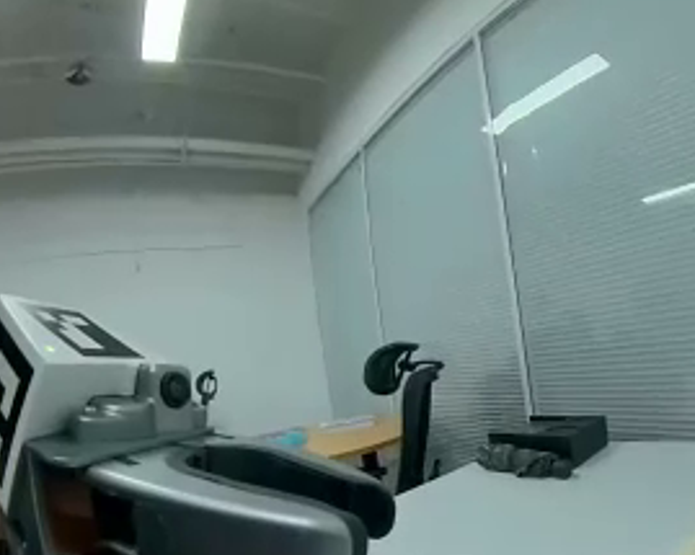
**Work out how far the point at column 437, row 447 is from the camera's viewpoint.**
Roughly 1756 millimeters

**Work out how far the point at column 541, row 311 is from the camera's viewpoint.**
Roughly 1183 millimeters

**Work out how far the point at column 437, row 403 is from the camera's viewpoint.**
Roughly 1741 millimeters

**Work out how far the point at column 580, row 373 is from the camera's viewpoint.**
Roughly 1025 millimeters

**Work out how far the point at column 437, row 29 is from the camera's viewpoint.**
Roughly 1788 millimeters

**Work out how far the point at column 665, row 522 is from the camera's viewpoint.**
Roughly 346 millimeters

